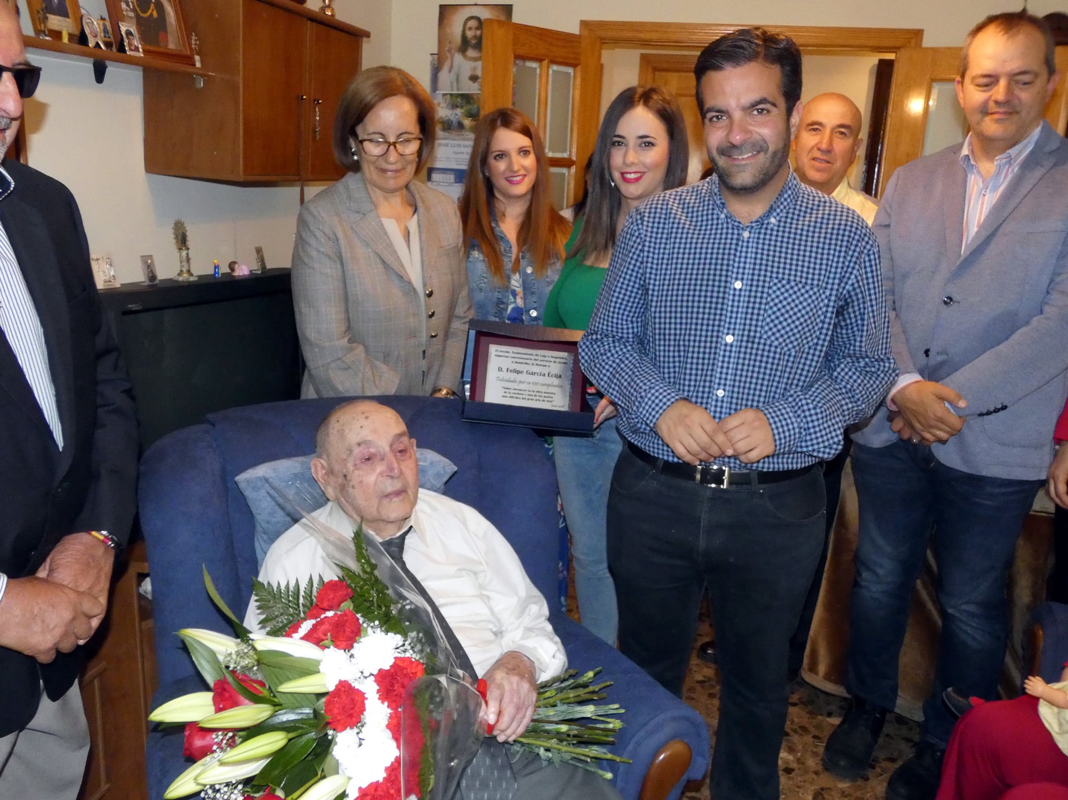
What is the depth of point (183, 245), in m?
2.48
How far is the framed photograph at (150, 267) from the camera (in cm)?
238.3
